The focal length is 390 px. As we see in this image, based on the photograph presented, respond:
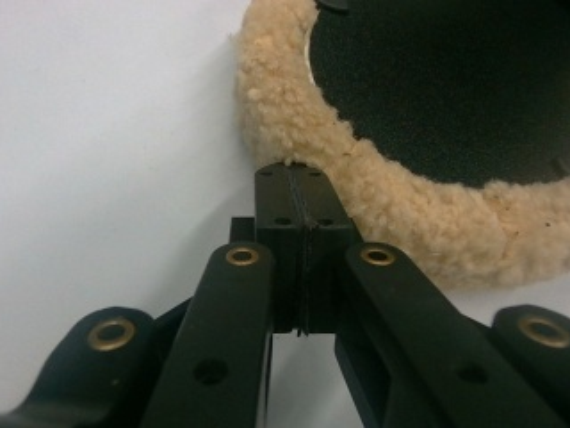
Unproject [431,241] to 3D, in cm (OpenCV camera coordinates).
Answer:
(3.6, 0.7, 9.6)

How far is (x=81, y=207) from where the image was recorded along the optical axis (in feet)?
0.359

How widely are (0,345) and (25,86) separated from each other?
0.280ft

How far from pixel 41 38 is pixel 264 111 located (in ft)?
0.320

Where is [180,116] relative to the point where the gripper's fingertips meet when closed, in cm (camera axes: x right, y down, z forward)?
(-3.9, -4.0, 1.7)

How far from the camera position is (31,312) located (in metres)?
0.095

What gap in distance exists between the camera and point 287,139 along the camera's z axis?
103mm

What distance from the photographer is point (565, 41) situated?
0.143m

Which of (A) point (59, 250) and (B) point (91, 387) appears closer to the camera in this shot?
(B) point (91, 387)

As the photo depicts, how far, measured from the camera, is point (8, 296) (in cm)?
9.5

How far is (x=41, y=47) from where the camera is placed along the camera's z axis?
13.4 centimetres

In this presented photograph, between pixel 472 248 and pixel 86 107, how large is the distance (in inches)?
4.90

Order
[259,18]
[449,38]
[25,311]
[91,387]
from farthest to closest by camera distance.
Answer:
[449,38] → [259,18] → [25,311] → [91,387]

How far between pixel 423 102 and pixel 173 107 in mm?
81

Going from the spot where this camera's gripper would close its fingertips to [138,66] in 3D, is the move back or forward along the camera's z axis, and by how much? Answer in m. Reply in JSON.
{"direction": "forward", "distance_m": 0.024}

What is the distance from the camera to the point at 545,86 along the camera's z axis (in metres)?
0.131

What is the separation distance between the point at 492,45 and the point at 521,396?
0.128 meters

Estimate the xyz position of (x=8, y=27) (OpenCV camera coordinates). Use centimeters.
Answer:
(-10.3, -6.9, 13.6)

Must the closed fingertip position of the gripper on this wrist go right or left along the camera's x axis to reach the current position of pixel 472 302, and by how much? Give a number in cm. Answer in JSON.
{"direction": "right", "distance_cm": 4.7}

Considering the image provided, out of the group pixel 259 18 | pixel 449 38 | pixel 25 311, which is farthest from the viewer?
pixel 449 38

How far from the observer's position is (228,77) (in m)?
0.141

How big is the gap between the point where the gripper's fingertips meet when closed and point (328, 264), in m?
0.036

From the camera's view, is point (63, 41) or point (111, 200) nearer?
point (111, 200)

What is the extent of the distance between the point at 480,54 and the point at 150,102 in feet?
0.373

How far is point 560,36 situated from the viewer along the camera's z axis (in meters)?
0.144

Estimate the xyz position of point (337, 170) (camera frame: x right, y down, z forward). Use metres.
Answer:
(0.014, -0.011, 0.102)
